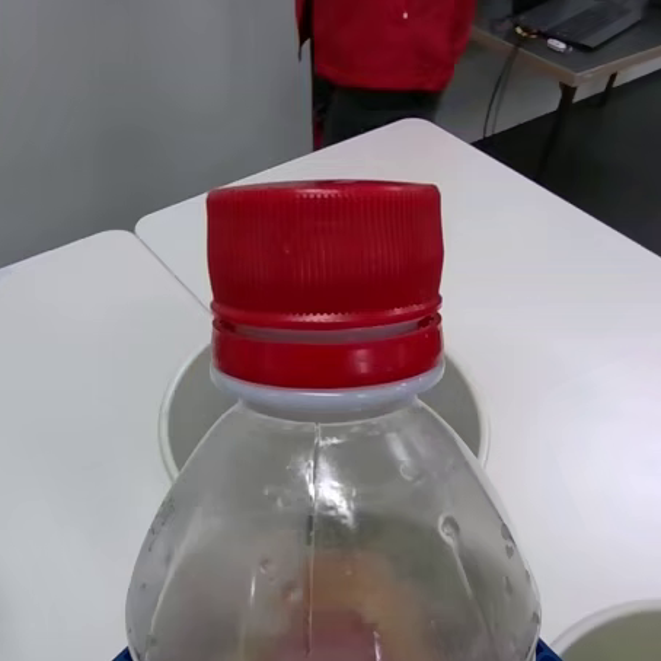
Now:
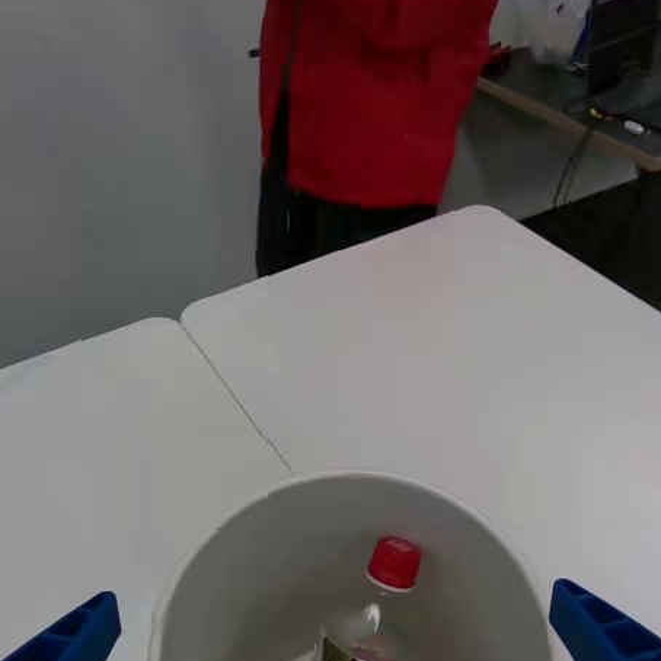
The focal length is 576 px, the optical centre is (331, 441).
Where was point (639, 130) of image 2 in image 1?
[562, 47]
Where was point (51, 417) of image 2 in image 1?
[20, 323]
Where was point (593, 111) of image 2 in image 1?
[518, 29]
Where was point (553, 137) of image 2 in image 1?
[483, 62]
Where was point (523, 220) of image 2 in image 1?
hidden
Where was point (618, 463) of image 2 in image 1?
[542, 334]
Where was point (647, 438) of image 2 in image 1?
[567, 313]
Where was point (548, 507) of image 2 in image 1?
[483, 372]
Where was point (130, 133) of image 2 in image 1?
[55, 58]
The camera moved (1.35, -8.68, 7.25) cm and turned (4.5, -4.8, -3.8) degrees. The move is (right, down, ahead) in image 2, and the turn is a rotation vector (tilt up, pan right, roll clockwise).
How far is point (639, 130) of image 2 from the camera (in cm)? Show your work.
Match in image 1: (562, 47)
Lens distortion: too large to triangulate
Depth by eye ≈ 148.0 cm
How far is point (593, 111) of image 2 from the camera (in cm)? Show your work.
Match in image 1: (518, 29)
Lens distortion: too large to triangulate
Depth by eye ≈ 154.2 cm
